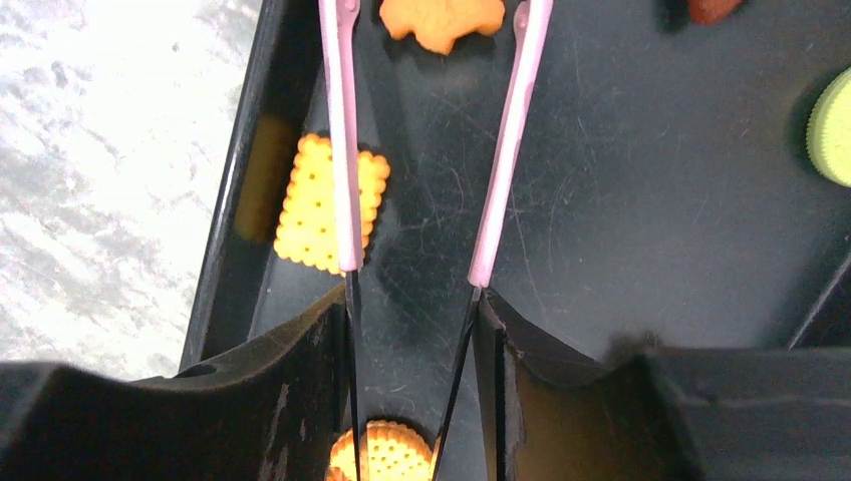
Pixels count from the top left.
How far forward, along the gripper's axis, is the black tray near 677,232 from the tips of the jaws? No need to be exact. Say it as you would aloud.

twenty-seven millimetres

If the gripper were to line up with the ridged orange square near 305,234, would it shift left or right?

left

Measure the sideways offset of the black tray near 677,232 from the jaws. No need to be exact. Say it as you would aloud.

ninety-nine millimetres to the right

